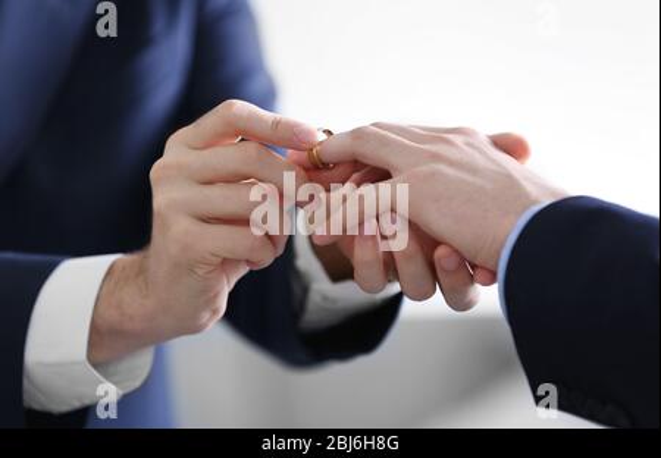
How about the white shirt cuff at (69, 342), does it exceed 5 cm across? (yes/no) yes
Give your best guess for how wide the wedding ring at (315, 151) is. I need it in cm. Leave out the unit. 2.0
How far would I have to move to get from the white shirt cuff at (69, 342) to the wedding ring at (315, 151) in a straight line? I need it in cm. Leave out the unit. 17.0
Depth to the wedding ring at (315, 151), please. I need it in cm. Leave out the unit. 66.4
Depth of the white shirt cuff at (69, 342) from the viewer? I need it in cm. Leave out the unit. 69.6
